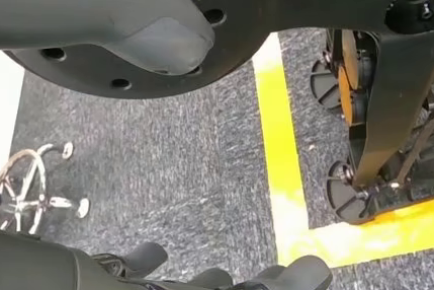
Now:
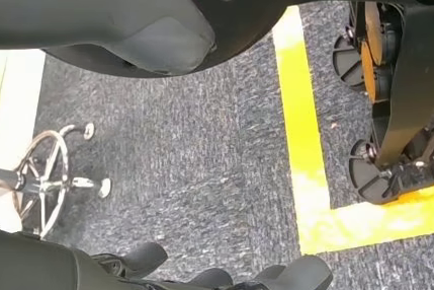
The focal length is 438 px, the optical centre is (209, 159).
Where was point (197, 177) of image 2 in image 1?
[177, 198]
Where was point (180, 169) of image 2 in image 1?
[160, 190]
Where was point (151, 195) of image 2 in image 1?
[130, 215]
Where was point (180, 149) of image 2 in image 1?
[160, 169]
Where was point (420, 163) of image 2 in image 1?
[395, 185]
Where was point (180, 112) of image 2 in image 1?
[160, 132]
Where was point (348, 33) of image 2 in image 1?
[325, 58]
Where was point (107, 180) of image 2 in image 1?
[85, 201]
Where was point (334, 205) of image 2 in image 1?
[312, 225]
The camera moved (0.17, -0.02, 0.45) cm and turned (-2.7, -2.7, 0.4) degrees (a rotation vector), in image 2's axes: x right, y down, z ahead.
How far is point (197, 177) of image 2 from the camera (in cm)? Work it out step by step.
Match in image 1: (177, 198)
Lens distortion: small
Corrected for the turn = (177, 198) rotated by (2.7, 2.7, -0.4) degrees = (198, 177)
Shift in x = 198 − 197 = 1 px, too small to triangulate
Depth ≈ 101.0 cm
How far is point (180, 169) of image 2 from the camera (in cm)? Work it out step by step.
Match in image 1: (160, 190)
Lens distortion: small
Corrected for the turn = (160, 190) rotated by (2.7, 2.7, -0.4) degrees = (181, 169)
Shift in x = 181 − 180 = 1 px, too small to triangulate
Depth ≈ 106.0 cm
